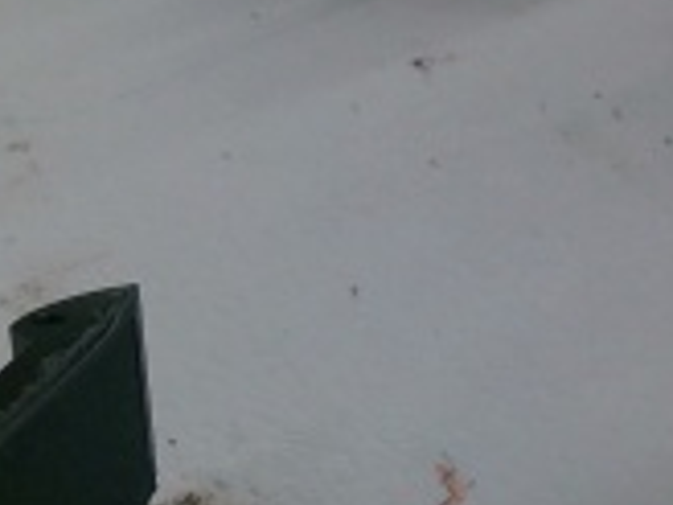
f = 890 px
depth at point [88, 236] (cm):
22.6
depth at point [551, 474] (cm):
17.2
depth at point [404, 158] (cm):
24.2
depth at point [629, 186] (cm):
23.0
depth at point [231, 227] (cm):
22.5
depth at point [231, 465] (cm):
17.7
